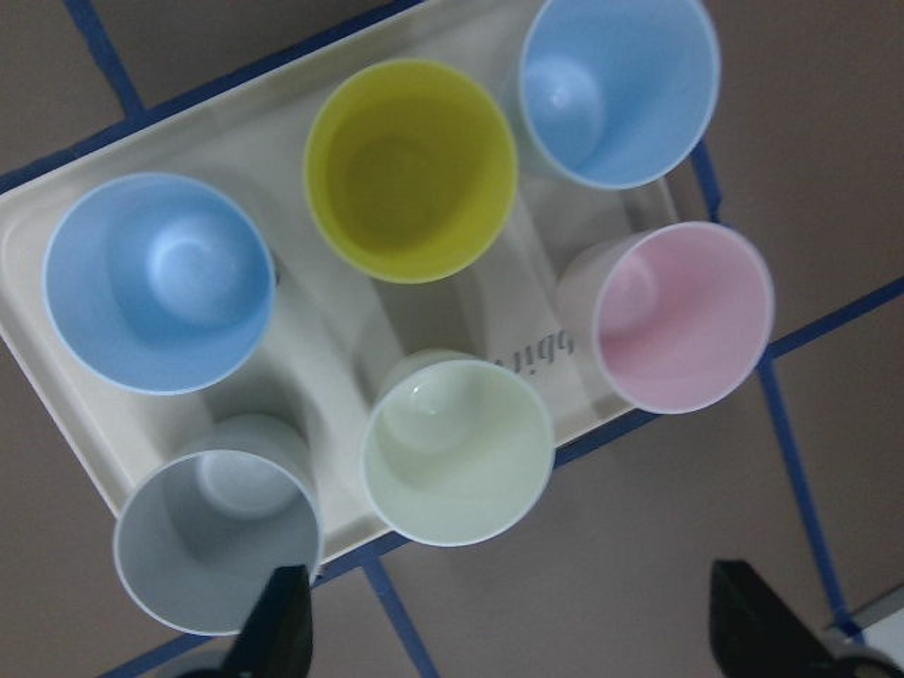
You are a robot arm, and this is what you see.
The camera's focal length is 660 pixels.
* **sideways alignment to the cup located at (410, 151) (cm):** 3.4 to the left
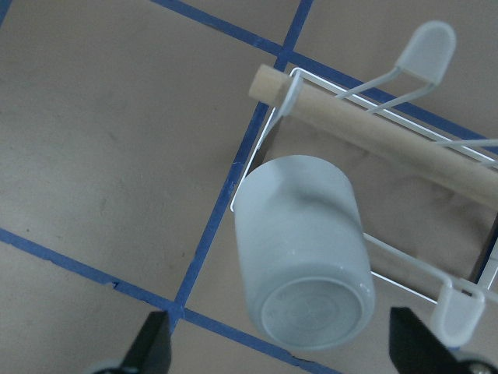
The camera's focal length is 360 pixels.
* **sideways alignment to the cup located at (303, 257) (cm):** 1.1 to the right
